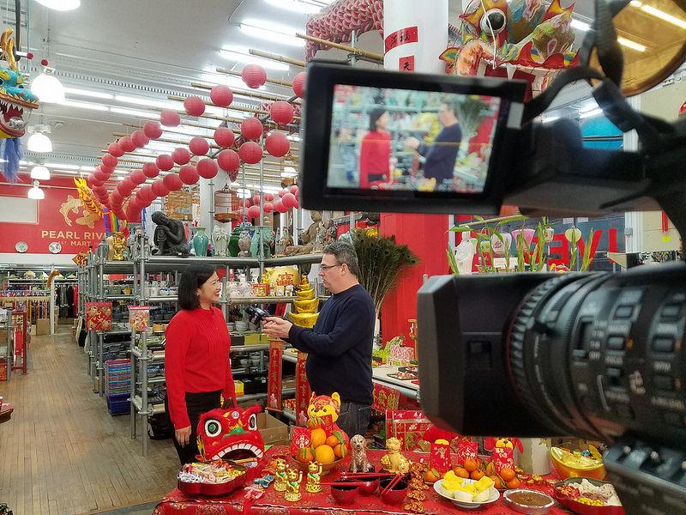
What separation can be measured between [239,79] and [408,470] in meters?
6.74

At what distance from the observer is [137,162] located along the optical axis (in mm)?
10711

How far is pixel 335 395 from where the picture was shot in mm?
2115

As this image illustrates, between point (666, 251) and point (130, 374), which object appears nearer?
point (666, 251)

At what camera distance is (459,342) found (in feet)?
1.81

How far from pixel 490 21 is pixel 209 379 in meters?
2.25

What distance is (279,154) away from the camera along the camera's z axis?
18.9 ft

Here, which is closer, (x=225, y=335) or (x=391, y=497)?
(x=391, y=497)

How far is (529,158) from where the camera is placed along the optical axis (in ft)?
1.48

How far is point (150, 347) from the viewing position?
4762mm

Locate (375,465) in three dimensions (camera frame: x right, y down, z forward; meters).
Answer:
(0.13, 0.81, 2.03)

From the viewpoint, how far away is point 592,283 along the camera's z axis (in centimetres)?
54

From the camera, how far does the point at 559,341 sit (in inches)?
20.6

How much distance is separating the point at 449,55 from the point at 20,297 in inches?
523

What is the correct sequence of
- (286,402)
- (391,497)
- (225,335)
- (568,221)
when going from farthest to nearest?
(286,402) → (568,221) → (225,335) → (391,497)

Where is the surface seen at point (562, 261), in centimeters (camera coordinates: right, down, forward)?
(109, 2, 258)

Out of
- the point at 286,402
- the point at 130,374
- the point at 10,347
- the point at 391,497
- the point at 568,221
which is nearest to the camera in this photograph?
the point at 391,497

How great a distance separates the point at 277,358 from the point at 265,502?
8.15 ft

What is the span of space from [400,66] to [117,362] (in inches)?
182

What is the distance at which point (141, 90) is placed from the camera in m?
8.12

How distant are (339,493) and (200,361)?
4.16 feet

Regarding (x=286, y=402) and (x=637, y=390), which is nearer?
(x=637, y=390)

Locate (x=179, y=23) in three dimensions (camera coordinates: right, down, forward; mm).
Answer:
(-1884, -2695, 5965)
